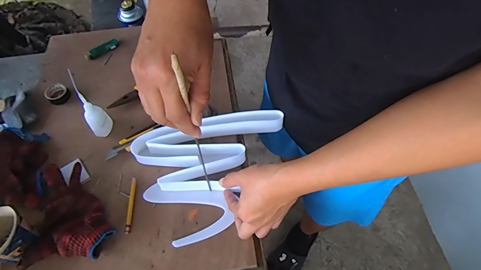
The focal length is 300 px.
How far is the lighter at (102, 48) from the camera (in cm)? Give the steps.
Edge pixels: (86, 57), (118, 41)
Actual size ≈ 8.7 cm
Apparent size = sqrt((118 - 86)^2 + (57 - 41)^2) = 36 px
Depth = focal length * actual size / apparent size = 300 * 8.7 / 36 = 72.5 cm
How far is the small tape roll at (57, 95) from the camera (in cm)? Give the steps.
Edge pixels: (49, 86), (65, 102)
Actual size ≈ 4.8 cm
Apparent size = sqrt((65 - 49)^2 + (102 - 86)^2) = 23 px
Depth = focal length * actual size / apparent size = 300 * 4.8 / 23 = 62.6 cm
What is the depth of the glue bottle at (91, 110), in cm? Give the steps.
Edge pixels: (67, 69), (112, 130)
Actual size ≈ 13.6 cm
Apparent size = sqrt((112 - 67)^2 + (130 - 69)^2) = 76 px
Depth = focal length * actual size / apparent size = 300 * 13.6 / 76 = 53.7 cm
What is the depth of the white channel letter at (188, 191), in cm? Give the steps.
Edge pixels: (134, 156), (283, 116)
Actual size ≈ 27.4 cm
Apparent size = sqrt((283 - 134)^2 + (156 - 116)^2) = 154 px
Depth = focal length * actual size / apparent size = 300 * 27.4 / 154 = 53.4 cm
